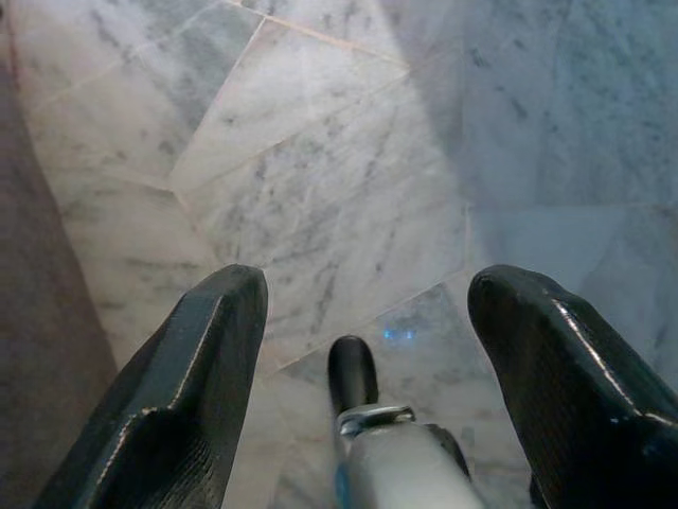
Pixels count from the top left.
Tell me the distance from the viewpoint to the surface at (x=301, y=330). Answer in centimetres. The camera is 66.8 centimetres from the surface at (x=301, y=330).
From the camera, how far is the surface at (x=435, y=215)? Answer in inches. The depth is 26.6 inches.
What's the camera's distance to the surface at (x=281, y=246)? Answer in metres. Roughly 0.676 metres from the viewpoint.
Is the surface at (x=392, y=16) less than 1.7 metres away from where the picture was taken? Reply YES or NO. YES
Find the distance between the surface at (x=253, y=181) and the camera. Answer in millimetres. Around 680 millimetres.
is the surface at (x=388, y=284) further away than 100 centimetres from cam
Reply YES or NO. NO
